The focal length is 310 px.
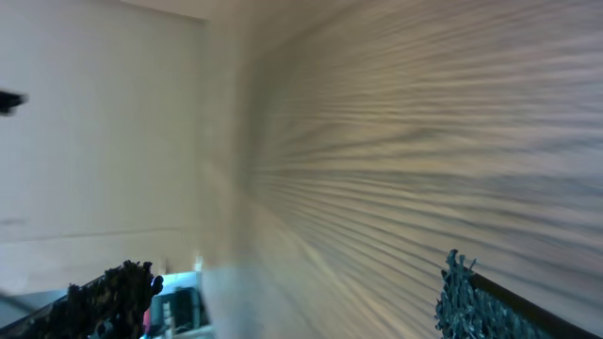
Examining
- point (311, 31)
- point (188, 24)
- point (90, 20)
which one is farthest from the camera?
point (188, 24)

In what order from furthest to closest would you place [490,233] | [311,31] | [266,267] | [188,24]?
[188,24], [266,267], [311,31], [490,233]

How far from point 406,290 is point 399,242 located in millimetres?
29

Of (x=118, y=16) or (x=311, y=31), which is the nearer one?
(x=311, y=31)

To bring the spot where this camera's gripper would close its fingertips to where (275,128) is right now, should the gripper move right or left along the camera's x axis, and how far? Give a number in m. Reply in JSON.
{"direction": "left", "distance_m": 0.028}

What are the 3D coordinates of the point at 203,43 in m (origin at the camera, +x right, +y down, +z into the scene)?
(-0.260, -0.341, 0.837)

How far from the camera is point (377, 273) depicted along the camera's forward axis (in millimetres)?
210

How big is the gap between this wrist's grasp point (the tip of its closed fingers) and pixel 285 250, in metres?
0.258

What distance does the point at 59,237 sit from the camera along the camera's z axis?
2.651 ft

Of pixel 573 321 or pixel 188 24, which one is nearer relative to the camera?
pixel 573 321

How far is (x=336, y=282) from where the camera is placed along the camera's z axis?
255mm

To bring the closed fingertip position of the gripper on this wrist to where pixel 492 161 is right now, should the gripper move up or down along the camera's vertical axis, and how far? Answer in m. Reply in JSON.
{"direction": "up", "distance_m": 0.038}

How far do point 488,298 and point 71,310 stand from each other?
3.71 inches

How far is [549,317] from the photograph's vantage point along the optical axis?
63 mm

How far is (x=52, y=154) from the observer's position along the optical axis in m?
0.773

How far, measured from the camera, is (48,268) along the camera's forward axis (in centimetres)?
80.7

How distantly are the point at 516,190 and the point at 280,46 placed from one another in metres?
0.301

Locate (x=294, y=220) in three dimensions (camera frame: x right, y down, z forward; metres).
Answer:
(-0.005, 0.056, 0.326)

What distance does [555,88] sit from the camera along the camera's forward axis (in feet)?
0.388

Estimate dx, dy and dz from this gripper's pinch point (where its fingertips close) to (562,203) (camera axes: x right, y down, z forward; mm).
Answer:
(101, -21, 21)

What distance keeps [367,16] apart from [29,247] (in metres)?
0.982

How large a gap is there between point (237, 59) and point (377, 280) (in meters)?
0.446

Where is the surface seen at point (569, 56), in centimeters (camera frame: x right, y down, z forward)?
(10.2, -4.2, 11.5)

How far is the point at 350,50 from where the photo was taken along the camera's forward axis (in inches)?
9.41

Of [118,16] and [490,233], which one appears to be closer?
[490,233]

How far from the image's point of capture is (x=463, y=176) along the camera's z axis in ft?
0.503

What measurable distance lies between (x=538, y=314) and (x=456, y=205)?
9.8 centimetres
